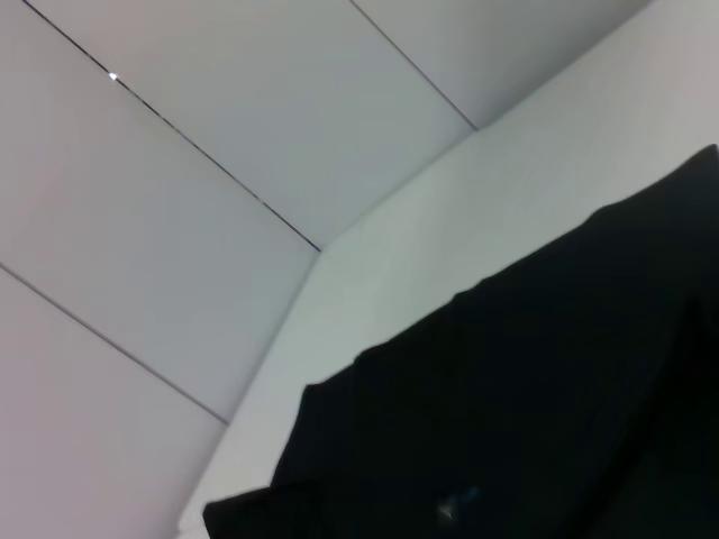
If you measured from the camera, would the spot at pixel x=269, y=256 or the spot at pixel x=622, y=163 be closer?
the spot at pixel x=622, y=163

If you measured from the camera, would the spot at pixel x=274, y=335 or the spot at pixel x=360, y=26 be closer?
the spot at pixel x=360, y=26

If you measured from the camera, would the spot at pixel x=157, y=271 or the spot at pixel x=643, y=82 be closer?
the spot at pixel x=643, y=82

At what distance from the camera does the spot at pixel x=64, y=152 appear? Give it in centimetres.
104.1 cm

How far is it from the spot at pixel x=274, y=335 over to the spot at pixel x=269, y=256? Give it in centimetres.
14.5 cm

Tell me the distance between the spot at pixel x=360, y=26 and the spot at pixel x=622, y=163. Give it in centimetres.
51.0 cm

